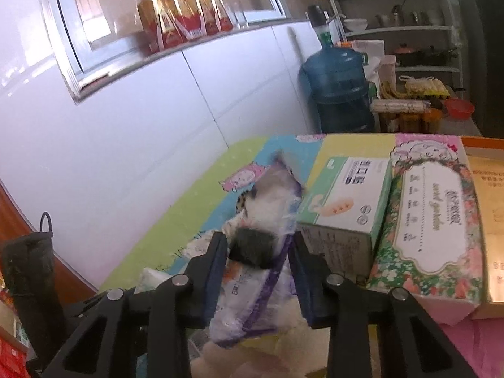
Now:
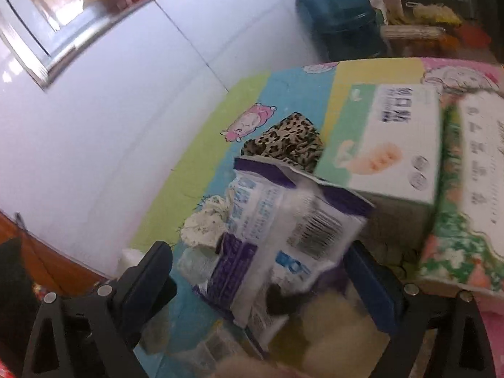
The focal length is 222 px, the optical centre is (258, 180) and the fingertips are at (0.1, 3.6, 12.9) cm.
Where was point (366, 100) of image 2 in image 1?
[337, 168]
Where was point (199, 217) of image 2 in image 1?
[200, 242]
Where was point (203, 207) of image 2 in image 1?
[201, 237]
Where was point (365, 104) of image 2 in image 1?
[336, 171]
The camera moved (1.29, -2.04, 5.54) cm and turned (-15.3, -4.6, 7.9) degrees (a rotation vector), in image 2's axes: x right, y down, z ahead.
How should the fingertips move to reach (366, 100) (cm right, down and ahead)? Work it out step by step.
Match in image 1: (337, 168)
Lens distortion: too large to triangulate
Estimated depth: about 12.5 cm
Right of the camera: about 7.0 cm
Down from the camera: about -5.2 cm
From the fingertips = (right, down, depth) - fingertips = (7.0, -5.2, 12.5) - (0.1, 3.6, 12.9) = (6.9, -8.8, -0.4) cm
Would closing now pinch that exact spot? no
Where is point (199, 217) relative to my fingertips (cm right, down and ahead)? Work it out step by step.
Match in image 1: (200, 242)
Lens distortion: too large to triangulate
Estimated depth: about 19.2 cm
Right of the camera: about -5.3 cm
Down from the camera: about 3.3 cm
From the fingertips = (right, down, depth) - fingertips = (-5.3, 3.3, 19.2) - (0.1, 3.6, 12.9) = (-5.4, -0.3, 6.3) cm
Would closing now pinch that exact spot? no
